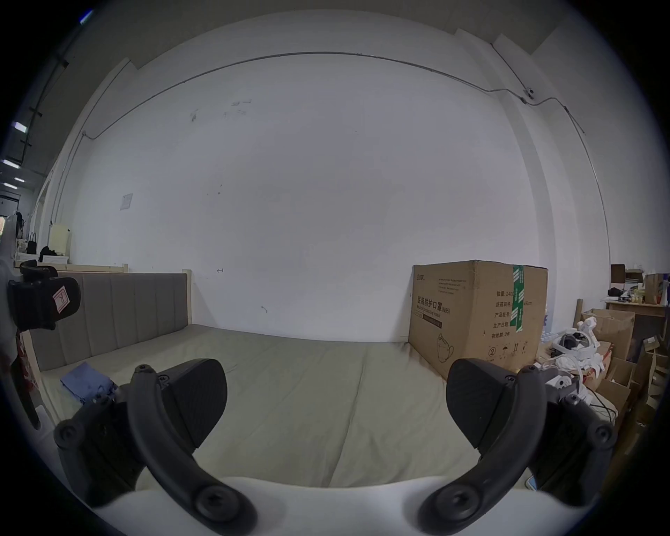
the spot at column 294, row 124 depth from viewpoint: 48.3 in
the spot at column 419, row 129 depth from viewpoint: 48.4 in
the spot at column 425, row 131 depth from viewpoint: 48.4 in
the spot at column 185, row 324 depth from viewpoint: 42.4 in
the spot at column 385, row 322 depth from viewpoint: 47.4 in
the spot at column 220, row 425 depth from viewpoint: 13.8 in
